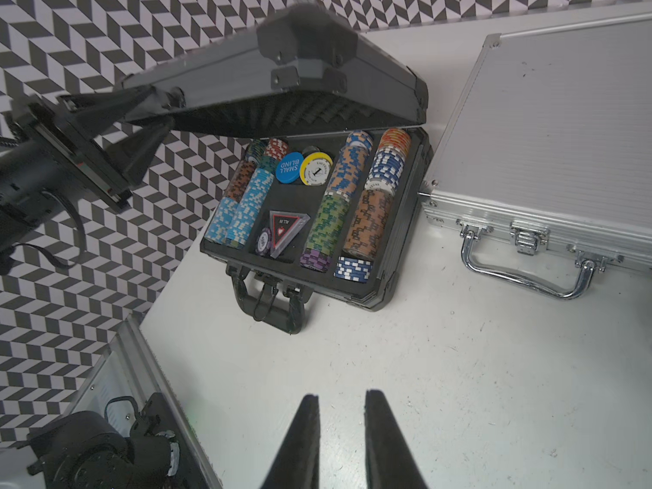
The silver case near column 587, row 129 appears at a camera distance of 23.7cm.
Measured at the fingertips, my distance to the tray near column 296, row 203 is 32.9cm.
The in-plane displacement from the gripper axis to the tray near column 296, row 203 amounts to 2.7cm left and 5.6cm down.
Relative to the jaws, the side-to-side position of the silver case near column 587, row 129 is 22.1cm right.
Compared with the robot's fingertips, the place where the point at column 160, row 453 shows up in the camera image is lower.
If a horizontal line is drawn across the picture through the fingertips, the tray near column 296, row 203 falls above it.
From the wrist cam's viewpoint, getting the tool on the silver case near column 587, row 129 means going up.
